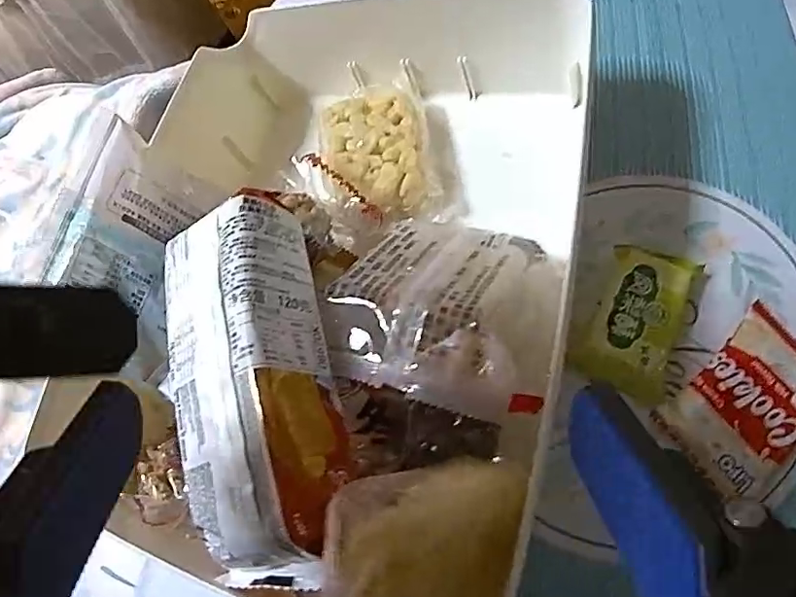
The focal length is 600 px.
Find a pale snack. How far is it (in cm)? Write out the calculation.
Location: (371, 135)
Edge pixels: (326, 161), (425, 146)
Size in pixels = √((425 - 326)² + (161 - 146)²) = 100 px
Physical size ≈ 5.9 cm
Distance = focal length · physical size / size in pixels = 600 · 5.9 / 100 = 35.4 cm
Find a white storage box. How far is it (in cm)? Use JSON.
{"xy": [496, 60], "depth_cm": 34.2}
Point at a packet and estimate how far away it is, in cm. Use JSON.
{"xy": [749, 411], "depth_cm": 21.3}
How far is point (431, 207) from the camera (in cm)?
32.8
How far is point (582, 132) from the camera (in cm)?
23.0
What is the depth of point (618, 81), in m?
0.340
